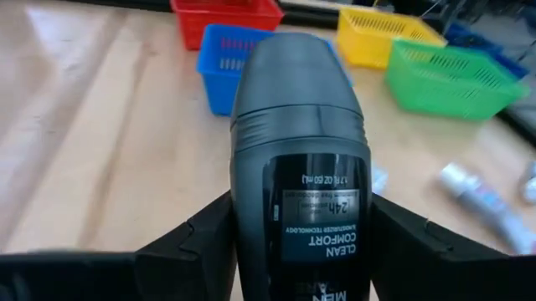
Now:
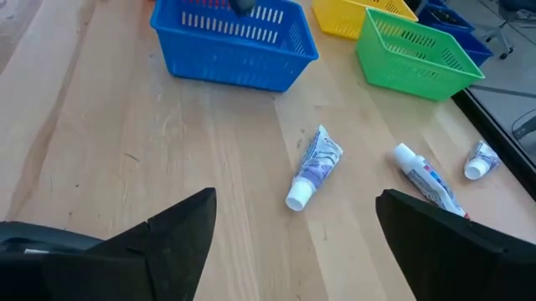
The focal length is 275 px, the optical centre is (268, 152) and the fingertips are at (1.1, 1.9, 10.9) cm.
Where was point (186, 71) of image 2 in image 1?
[225, 109]
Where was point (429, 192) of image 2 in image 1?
[485, 215]
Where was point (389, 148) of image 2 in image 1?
[434, 172]
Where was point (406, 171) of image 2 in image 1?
[456, 195]
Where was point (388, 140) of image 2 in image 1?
[432, 164]
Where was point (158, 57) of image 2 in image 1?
[201, 99]
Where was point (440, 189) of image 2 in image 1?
[497, 211]
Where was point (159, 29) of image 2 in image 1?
[205, 73]
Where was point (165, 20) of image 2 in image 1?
[208, 66]
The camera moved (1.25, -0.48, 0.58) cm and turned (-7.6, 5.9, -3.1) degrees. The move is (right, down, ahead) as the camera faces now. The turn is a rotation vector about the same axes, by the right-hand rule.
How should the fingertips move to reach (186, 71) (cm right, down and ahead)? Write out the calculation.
In image 1: (225, 109)
Lens distortion: small, but the point shifts too little to triangulate reliably
Depth by eye ≈ 26.8 cm
Right of the camera ≈ -8.1 cm
Down from the camera ≈ -8.0 cm
Offset = (right, down, depth) - fingertips = (-8.1, -8.0, 26.8) - (1.1, 1.9, 10.9) = (-9.2, -9.9, 15.9) cm
Is that point where the fingertips would close? no
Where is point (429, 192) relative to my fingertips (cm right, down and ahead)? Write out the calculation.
In image 1: (485, 215)
Lens distortion: small
Without the rotation = (485, 215) rotated by (7.6, -5.9, 3.1) degrees = (436, 184)
Disparity in y = 184 - 192 = -8 px, too small to triangulate
Depth by eye ≈ 25.8 cm
Right of the camera = (x - centre x) * depth / focal length = (429 - 268) * 25.8 / 275 = 15.1 cm
Down from the camera = (y - centre y) * depth / focal length = (192 - 152) * 25.8 / 275 = 3.8 cm
Offset = (right, down, depth) - fingertips = (15.1, 3.8, 25.8) - (1.1, 1.9, 10.9) = (14.0, 1.9, 14.9) cm
Is that point where the fingertips would close? no
